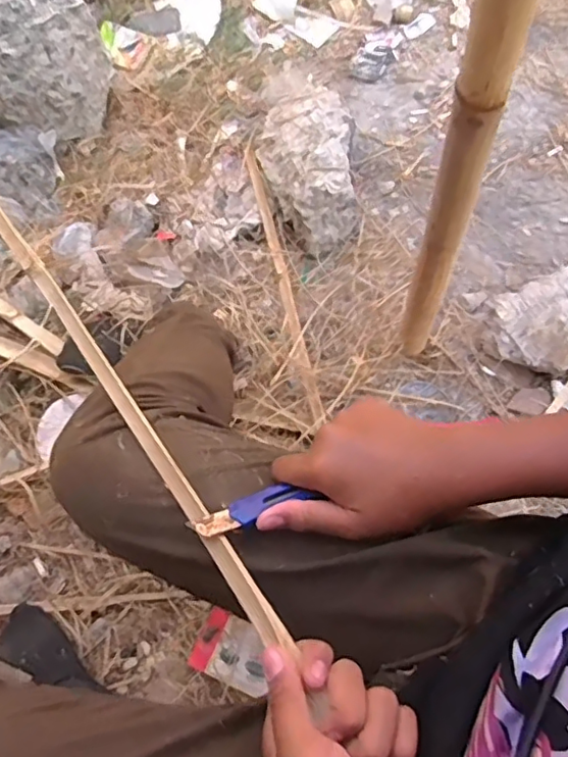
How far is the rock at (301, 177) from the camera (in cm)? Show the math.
Edges: (297, 78), (314, 258)
Actual size ≈ 30.7 cm
Size in the image = √((314 - 297)² + (258 - 78)²) = 181 px
Focal length ≈ 600 px
Depth = focal length · actual size / size in the image = 600 · 30.7 / 181 = 101.8 cm
